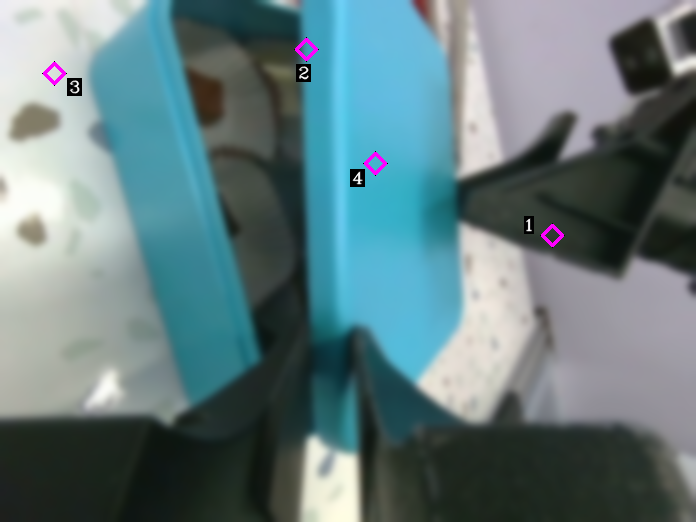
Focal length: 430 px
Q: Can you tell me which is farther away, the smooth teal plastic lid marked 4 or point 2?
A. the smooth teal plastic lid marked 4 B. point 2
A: A
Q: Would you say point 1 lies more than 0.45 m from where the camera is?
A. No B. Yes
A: A
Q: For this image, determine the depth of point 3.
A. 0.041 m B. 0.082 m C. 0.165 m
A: C
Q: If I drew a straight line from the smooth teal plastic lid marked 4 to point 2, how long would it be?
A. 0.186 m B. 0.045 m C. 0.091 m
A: B
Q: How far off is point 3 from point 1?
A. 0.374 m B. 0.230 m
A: B
